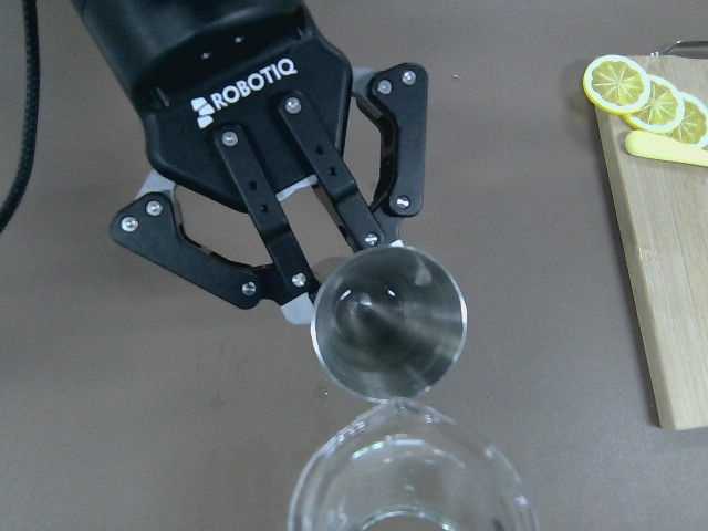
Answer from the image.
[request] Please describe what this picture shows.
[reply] A black Robotiq gripper holds a metal cup beside a clear glass vessel on a grey-brown surface, with lemon slices and a yellow-handled utensil on a cutting board to the right.
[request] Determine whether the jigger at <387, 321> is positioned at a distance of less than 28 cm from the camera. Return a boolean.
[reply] true
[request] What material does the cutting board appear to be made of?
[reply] The cutting board appears to be made of light-coloured wood.
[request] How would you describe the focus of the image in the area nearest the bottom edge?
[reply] The area nearest the bottom edge appears somewhat soft and blurred.
